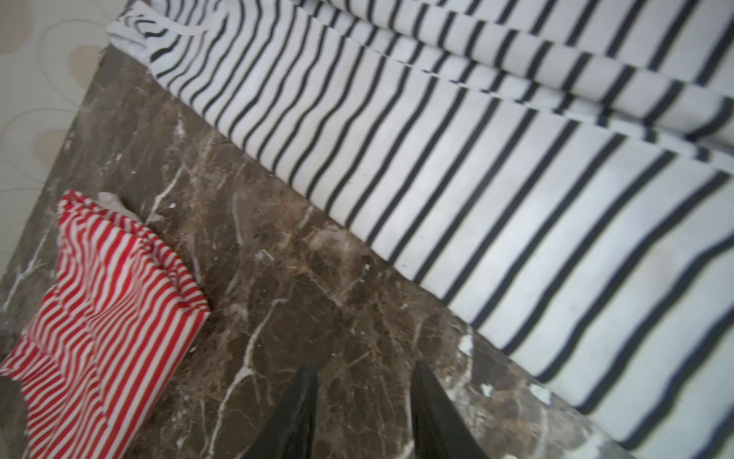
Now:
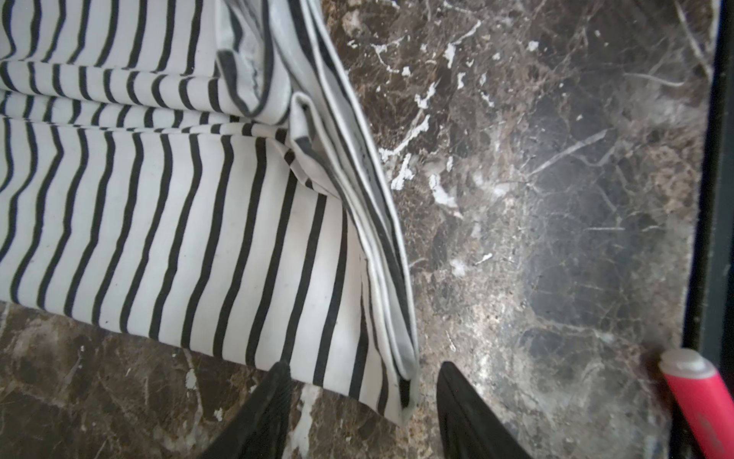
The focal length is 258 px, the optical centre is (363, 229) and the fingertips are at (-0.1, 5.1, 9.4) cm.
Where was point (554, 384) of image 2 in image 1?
out of view
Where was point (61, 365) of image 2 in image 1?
[346, 272]
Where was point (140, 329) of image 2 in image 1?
[434, 289]
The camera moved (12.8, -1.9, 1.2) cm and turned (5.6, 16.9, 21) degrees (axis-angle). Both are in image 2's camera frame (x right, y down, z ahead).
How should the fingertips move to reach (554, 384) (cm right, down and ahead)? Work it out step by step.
Match in image 1: out of view, so can't triangulate
Depth ≈ 12.2 cm
Right of the camera ≈ 9.1 cm
Down from the camera ≈ 6.9 cm
From the fingertips = (right, down, depth) - fingertips = (9.1, 6.9, 12.2) - (-0.1, 5.1, 9.4) = (9.2, 1.8, 2.8) cm
Between the fingers? no
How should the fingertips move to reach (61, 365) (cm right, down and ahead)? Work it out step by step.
Match in image 1: (346, 272)
Lens distortion: small
Corrected for the turn = (346, 272) rotated by (-5.6, -16.9, -21) degrees = (290, 319)
Shift in x = 290 - 61 = 229 px
Pixels from centre = 290 - 363 = -73 px
Depth = (focal length * move right - pixels from centre * move ahead) / shift = (258 * 12.8 - (-73) * 1.2) / 229 = (3302.4 - (-87.6)) / 229 = 3390 / 229 = 14.8 cm
Right of the camera ≈ -17.4 cm
Down from the camera ≈ 7.3 cm
From the fingertips = (right, down, depth) - fingertips = (-17.4, 7.3, 14.8) - (-0.1, 5.1, 9.4) = (-17.3, 2.2, 5.4) cm
Between the fingers? no
